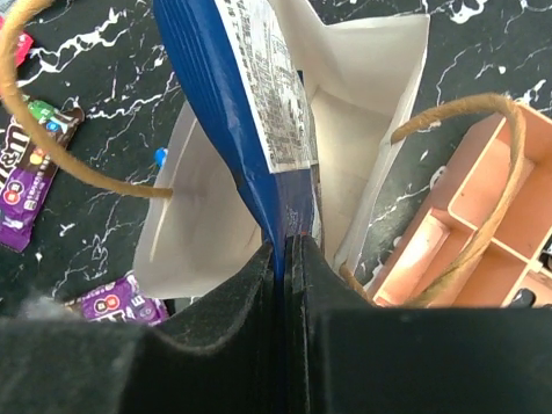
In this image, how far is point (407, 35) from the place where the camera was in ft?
0.551

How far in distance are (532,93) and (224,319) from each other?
368mm

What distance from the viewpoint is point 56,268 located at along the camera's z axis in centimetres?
40.8

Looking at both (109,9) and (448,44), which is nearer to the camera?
(448,44)

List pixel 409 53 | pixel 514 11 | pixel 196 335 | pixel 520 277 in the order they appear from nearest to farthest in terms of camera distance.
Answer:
pixel 196 335 → pixel 409 53 → pixel 520 277 → pixel 514 11

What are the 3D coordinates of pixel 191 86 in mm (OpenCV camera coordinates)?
(-21, -30, 115)

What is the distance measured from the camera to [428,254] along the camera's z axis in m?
0.356

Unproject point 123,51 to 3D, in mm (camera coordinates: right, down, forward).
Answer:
(-131, -134, 397)

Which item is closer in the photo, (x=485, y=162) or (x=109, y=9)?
(x=485, y=162)

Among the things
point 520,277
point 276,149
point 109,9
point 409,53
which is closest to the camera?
point 276,149

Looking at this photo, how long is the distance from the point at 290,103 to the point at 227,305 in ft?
0.232

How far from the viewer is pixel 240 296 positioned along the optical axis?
92 millimetres

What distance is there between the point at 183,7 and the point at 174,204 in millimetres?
93

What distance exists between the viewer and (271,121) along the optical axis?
12.2cm

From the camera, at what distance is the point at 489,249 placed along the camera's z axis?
0.332 meters

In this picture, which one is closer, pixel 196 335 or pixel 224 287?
pixel 196 335

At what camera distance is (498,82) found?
1.171ft

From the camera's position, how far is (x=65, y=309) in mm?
383

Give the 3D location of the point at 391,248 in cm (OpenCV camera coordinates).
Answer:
(9.5, 3.4, 37.1)

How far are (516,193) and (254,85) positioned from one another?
0.312 m

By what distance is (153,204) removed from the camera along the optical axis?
0.184m

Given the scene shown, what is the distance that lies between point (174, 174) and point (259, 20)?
7.7 cm

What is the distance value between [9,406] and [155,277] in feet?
0.517
